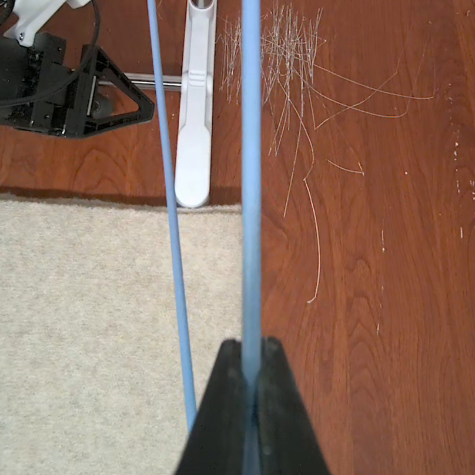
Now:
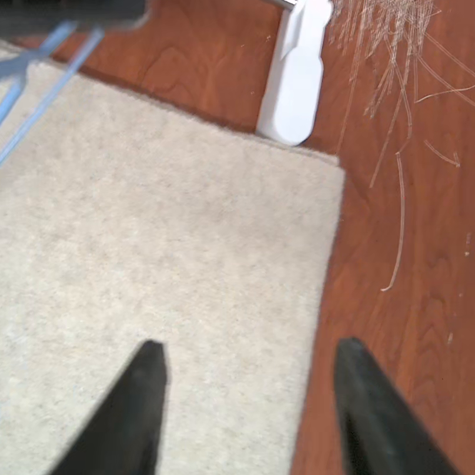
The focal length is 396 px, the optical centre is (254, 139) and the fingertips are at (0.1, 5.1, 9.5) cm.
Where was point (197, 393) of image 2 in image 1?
[152, 428]
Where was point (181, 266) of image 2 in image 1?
[123, 330]
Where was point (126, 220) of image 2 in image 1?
[73, 305]
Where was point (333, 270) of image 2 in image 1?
[262, 296]
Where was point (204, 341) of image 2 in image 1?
[152, 386]
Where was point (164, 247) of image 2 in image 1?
[107, 319]
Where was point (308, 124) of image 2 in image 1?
[205, 186]
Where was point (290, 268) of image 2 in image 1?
[213, 308]
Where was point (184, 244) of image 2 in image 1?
[123, 312]
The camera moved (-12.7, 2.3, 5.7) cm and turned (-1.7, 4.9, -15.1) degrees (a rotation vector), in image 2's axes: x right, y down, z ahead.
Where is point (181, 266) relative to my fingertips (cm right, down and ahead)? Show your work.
Same point in image 1: (123, 330)
Lens distortion: small
With the camera's turn undone = (123, 330) rotated by (1.7, -4.9, 15.1) degrees = (41, 277)
Parallax in x = 41 − 181 = -140 px
Pixels from centre = 41 − 254 = -213 px
Depth = (focal length × move right − pixels from centre × move ahead) / parallax = (396 × (-12.7) − (-213) × 5.7) / (-140) = (-5029.2 − (-1214.1)) / (-140) = -3815.1 / (-140) = 27.3 cm
Right of the camera ≈ -5.1 cm
Down from the camera ≈ 8.2 cm
Offset = (right, down, depth) − fingertips = (-5.1, 8.2, 27.3) − (0.1, 5.1, 9.5) = (-5.2, 3.1, 17.8) cm
Is that point where the fingertips would close? no
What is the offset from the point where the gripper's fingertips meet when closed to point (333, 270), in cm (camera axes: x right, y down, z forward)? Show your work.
Same point in image 1: (262, 296)
Lens distortion: small
With the camera's turn undone = (262, 296) rotated by (1.7, -4.9, 15.1) degrees = (189, 276)
Parallax in x = 189 − 333 = -144 px
Pixels from centre = 189 − 254 = -65 px
Depth = (focal length × move right − pixels from centre × move ahead) / parallax = (396 × (-12.7) − (-65) × 5.7) / (-144) = (-5029.2 − (-370.5)) / (-144) = -4658.7 / (-144) = 32.4 cm
Right of the camera ≈ 6.5 cm
Down from the camera ≈ 10.0 cm
Offset = (right, down, depth) − fingertips = (6.5, 10.0, 32.4) − (0.1, 5.1, 9.5) = (6.4, 4.9, 22.9) cm
Is that point where the fingertips would close? no
